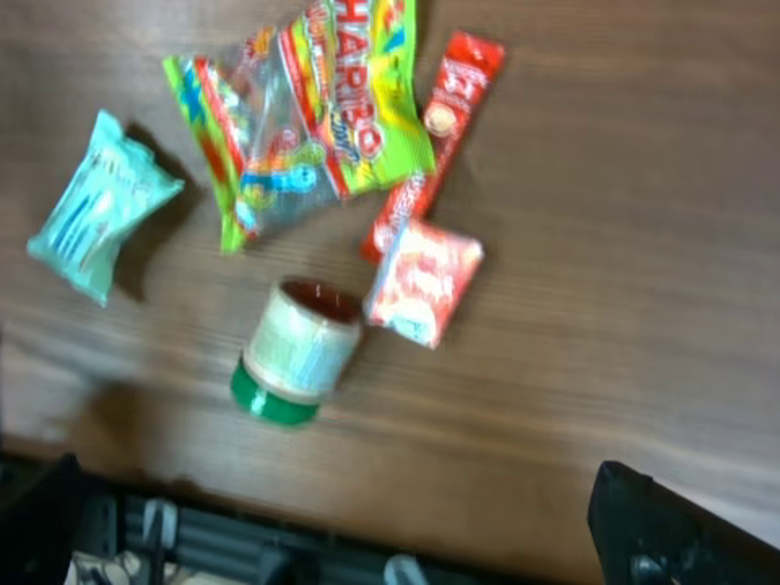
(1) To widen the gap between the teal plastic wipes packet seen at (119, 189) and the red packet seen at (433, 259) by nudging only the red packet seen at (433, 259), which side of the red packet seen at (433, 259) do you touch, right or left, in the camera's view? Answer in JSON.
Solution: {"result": "left"}
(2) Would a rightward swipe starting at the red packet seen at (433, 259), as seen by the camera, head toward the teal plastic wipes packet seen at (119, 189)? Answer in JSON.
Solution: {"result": "no"}
